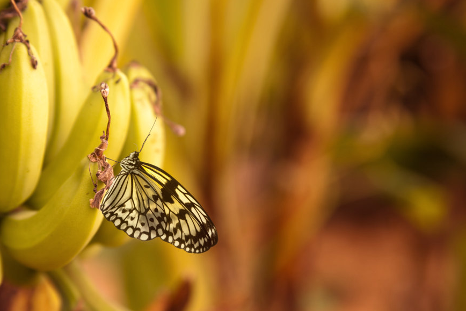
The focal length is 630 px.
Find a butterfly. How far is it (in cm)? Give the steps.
Pixel: (156, 207)
Edge pixels: (113, 181), (215, 243)
Size in pixels = sqrt((215 - 113)^2 + (243 - 181)^2) = 119 px
Real size ≈ 6.7 cm
Distance from the camera = focal length * real size / size in pixels = 630 * 6.7 / 119 = 35.5 cm
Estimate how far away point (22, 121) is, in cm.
32.7
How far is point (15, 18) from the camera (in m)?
0.34
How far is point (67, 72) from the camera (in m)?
0.36
